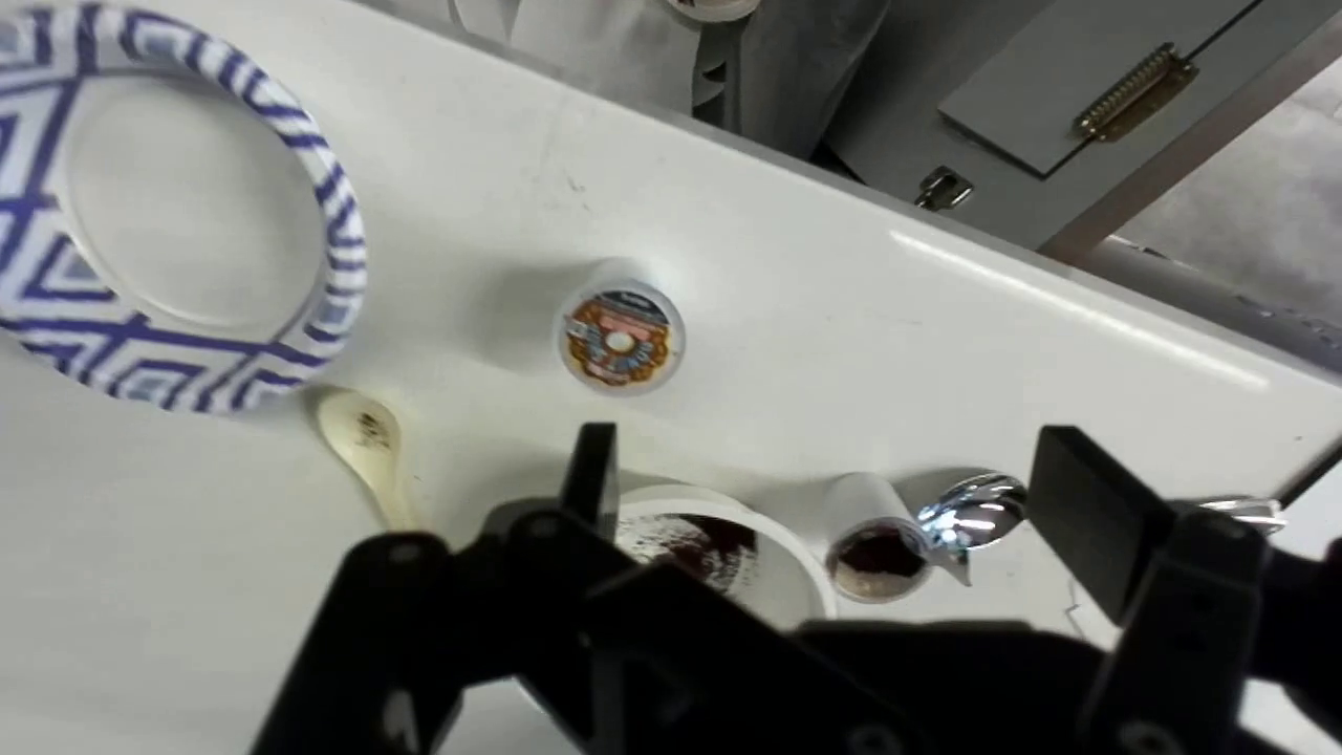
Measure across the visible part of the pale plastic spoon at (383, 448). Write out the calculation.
Real size ≈ 2.9 cm
Endpoints: (351, 471), (401, 436)
Size in the image = √((401 − 351)² + (471 − 436)²) = 61 px
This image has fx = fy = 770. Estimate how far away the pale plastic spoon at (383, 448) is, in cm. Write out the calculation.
Depth = focal length × real size / size in the image = 770 × 2.9 / 61 = 36.6 cm
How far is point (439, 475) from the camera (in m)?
0.377
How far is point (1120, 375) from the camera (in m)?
0.356
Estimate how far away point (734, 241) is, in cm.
32.8
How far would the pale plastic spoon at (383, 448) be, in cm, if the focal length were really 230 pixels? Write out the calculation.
Depth = focal length × real size / size in the image = 230 × 2.9 / 61 = 10.9 cm
